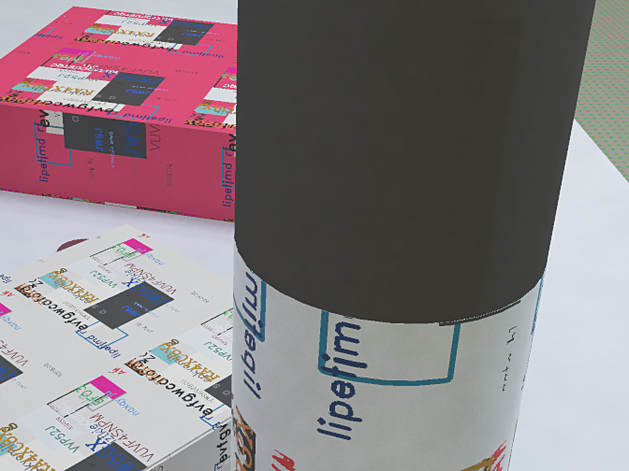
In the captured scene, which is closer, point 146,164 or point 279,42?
point 279,42

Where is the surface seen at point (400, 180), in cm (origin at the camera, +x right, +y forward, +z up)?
(1.9, 23.6, 1.2)

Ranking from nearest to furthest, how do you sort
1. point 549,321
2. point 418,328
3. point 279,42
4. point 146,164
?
1. point 279,42
2. point 418,328
3. point 549,321
4. point 146,164

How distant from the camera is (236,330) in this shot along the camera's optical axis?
0.294 meters

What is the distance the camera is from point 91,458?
15.18 inches

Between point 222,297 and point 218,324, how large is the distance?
0.022 meters

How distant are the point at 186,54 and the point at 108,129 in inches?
4.55

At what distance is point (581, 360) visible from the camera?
0.511 metres

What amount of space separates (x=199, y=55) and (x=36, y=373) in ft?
1.054

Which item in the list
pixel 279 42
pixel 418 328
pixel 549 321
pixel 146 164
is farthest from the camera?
pixel 146 164

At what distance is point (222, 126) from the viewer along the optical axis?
593 mm

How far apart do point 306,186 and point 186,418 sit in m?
0.190

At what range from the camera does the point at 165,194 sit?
0.615 metres

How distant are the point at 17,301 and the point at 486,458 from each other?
0.261m

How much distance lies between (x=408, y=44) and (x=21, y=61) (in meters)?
0.498

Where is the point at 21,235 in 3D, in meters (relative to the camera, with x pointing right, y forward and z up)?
(-0.166, 0.590, 0.000)

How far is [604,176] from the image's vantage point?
0.699m

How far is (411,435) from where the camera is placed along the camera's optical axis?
0.272 metres

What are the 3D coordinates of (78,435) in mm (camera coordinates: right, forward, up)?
(-90, 396, -76)

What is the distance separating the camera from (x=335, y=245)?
0.248 m

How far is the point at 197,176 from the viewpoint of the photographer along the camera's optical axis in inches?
23.80

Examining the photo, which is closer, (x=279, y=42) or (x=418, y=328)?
(x=279, y=42)
